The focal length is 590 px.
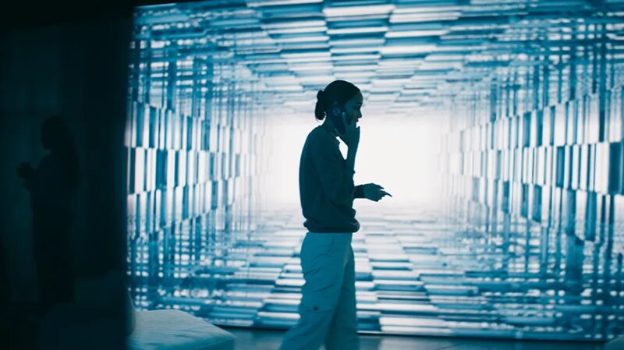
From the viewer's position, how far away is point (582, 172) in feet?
12.0

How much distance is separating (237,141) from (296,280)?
1472 millimetres

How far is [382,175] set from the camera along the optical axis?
168 inches

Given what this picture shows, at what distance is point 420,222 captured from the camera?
6.42 m

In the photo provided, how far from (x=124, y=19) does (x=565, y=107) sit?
278 cm

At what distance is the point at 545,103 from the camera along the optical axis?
4047mm

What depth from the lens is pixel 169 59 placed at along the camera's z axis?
13.1 ft

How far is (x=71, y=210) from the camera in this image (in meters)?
3.09

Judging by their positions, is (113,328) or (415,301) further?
(415,301)

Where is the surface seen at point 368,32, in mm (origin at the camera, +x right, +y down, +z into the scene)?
(354, -893, 3715)

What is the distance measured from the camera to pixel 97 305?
9.66 feet

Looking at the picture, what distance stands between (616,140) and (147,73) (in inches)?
118

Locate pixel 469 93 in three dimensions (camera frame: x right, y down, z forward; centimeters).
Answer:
(131, -68, 495)

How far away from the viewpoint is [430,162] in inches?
185

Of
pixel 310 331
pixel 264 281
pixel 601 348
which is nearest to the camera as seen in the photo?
pixel 310 331

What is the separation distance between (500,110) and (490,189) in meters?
0.61

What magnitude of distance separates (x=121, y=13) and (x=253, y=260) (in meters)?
1.80

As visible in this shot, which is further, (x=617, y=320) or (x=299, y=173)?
(x=617, y=320)

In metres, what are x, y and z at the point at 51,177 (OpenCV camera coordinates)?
(-1.31, 0.01, 2.99)

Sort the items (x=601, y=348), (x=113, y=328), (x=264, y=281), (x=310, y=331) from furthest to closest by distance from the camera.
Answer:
(x=264, y=281), (x=601, y=348), (x=113, y=328), (x=310, y=331)

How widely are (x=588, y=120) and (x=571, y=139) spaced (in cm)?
20

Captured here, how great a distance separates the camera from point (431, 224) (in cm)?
609
